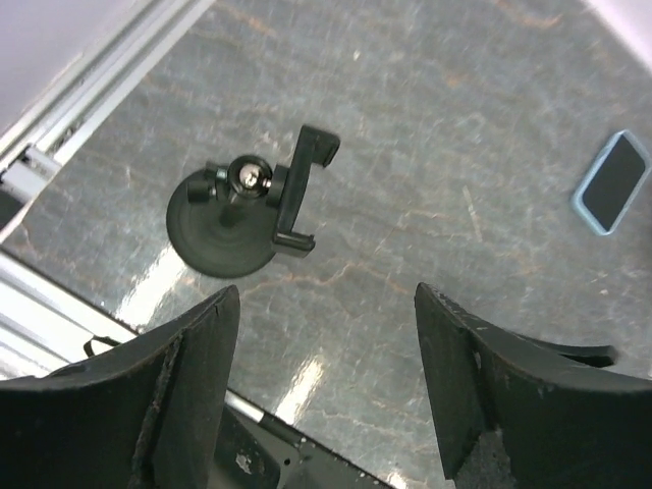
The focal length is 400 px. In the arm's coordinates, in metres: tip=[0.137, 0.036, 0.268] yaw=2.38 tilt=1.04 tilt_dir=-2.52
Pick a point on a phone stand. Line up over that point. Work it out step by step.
Phone stand: at (231, 213)
Where the gripper would land: (250, 297)
Offset right in the picture ≈ -0.021 m
Offset up in the picture ≈ 0.079 m
Picture right, in the arm's axes = (cos(yaw), sin(yaw)) = (cos(2.38), sin(2.38)) = (-0.724, 0.690)
Picture up, in the arm's axes = (-sin(yaw), cos(yaw)) = (-0.690, -0.724)
Move = offset right * picture right + offset up * picture up = -0.021 * (-0.724, 0.690) + 0.079 * (-0.690, -0.724) = (-0.039, -0.072) m
New position = tip + move = (0.137, 0.036) + (-0.039, -0.072) = (0.098, -0.036) m
Distance to move = sqrt((-0.039)^2 + (-0.072)^2) = 0.082 m
Lined up before the move (within 0.02 m)? 0.082 >= 0.02, so no
